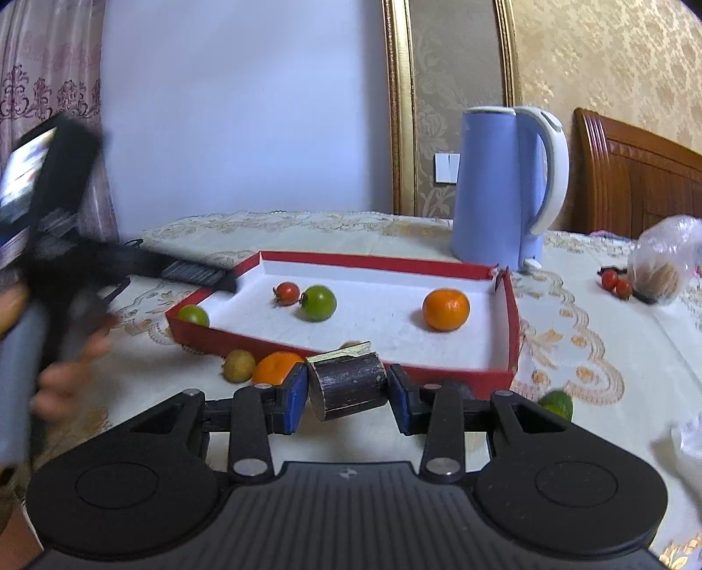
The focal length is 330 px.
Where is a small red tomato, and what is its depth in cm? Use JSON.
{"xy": [286, 293], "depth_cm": 35.1}
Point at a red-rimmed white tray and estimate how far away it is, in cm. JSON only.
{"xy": [377, 262], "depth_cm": 39.2}
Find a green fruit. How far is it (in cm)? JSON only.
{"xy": [193, 314], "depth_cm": 29.7}
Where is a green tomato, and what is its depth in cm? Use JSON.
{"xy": [317, 301], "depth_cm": 31.6}
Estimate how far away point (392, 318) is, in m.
0.327
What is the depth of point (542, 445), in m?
0.056
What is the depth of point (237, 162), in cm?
106.1
